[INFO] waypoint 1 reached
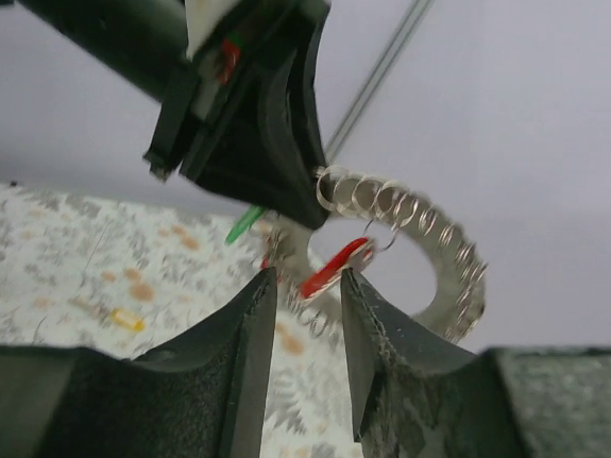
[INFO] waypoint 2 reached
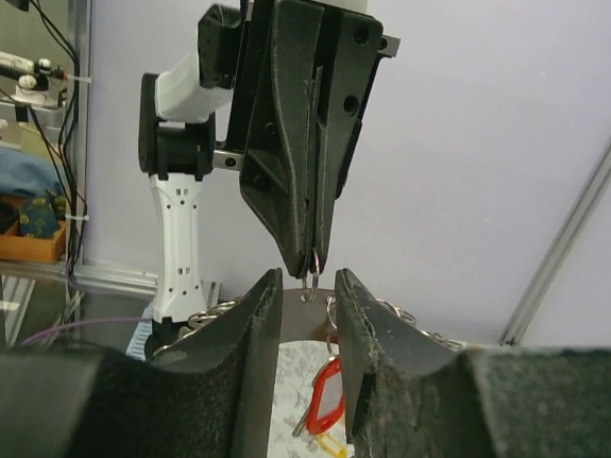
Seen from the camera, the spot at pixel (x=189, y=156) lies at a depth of 545 millimeters.
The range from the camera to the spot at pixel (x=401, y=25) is 710 millimeters.
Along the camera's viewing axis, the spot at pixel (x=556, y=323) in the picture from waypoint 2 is 917 millimeters out.
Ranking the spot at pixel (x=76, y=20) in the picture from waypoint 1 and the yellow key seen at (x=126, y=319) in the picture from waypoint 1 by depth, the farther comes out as the yellow key seen at (x=126, y=319) in the picture from waypoint 1.
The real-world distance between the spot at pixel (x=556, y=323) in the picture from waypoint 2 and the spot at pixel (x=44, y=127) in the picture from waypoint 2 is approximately 1102 millimeters.
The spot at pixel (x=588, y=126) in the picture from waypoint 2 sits 815 millimeters from the camera.
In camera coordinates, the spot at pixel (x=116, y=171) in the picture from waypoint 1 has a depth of 842 millimeters.
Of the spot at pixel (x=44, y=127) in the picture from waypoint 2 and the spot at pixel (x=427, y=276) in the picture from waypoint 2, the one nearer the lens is the spot at pixel (x=44, y=127) in the picture from waypoint 2.
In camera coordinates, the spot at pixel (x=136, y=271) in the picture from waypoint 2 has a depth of 880 millimeters.
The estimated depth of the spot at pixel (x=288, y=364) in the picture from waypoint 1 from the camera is 681 millimeters.
